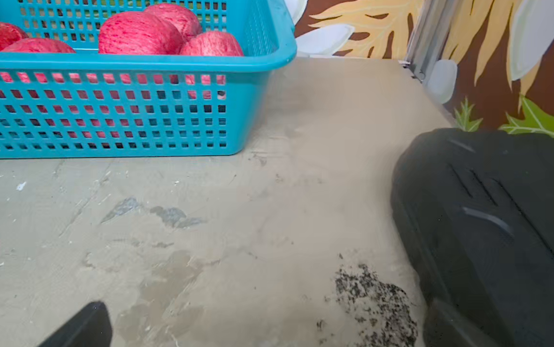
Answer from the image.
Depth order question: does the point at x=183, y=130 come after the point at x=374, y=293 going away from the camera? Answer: yep
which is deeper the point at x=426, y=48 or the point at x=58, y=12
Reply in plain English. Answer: In terms of distance to the camera, between the point at x=426, y=48 and the point at x=58, y=12 the larger belongs to the point at x=426, y=48.
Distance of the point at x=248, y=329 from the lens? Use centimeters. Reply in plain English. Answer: The camera is separated from the point at x=248, y=329 by 20.1 centimeters.
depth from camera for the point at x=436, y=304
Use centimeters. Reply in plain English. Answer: From where the picture was taken, the point at x=436, y=304 is about 9.8 centimeters away.
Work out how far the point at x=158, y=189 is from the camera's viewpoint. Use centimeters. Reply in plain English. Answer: The scene depth at the point at x=158, y=189 is 26.4 centimeters.
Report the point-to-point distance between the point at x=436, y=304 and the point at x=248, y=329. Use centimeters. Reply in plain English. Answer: distance from the point at x=436, y=304 to the point at x=248, y=329 is roughly 13.0 centimeters
